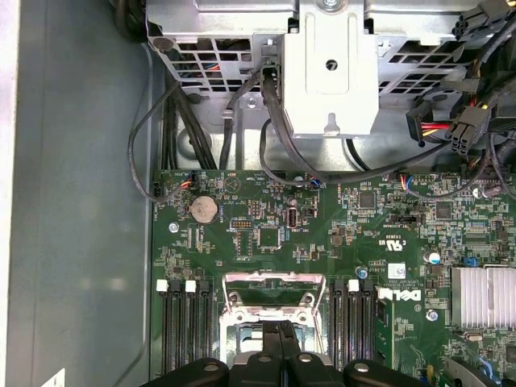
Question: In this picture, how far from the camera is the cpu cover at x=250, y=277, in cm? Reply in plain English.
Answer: Relative to the camera, the cpu cover at x=250, y=277 sits at a depth of 24.0 cm.

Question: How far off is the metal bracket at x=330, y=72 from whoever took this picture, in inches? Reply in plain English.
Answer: The metal bracket at x=330, y=72 lies at roughly 6.4 in from the camera.

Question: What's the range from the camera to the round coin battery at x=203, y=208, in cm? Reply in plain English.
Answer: The distance from the camera to the round coin battery at x=203, y=208 is 23.7 cm.

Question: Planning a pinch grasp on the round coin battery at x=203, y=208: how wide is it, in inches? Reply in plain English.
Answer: The span of the round coin battery at x=203, y=208 from edge to edge is 0.9 in.

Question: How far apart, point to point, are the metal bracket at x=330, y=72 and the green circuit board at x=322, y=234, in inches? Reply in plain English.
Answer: A straight line from the metal bracket at x=330, y=72 to the green circuit board at x=322, y=234 would be 4.8 in long.

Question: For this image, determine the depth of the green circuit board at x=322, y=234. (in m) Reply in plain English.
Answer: Along the camera's viewing axis, the green circuit board at x=322, y=234 is 0.241 m out.

